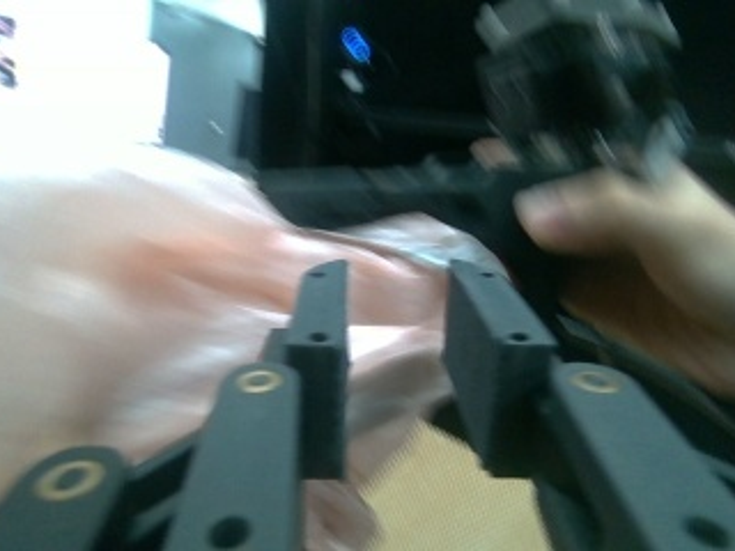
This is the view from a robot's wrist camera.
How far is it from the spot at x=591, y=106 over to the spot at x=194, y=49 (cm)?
About 497.6 cm.
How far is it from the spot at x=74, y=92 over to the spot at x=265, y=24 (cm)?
About 73.5 cm.
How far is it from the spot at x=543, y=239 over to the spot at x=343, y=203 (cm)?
About 7.2 cm.
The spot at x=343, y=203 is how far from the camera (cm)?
Roughly 18.0 cm.
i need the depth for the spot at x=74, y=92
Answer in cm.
Close to 160.1 cm.
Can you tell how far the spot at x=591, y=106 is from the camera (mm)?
Estimated at 188 mm.
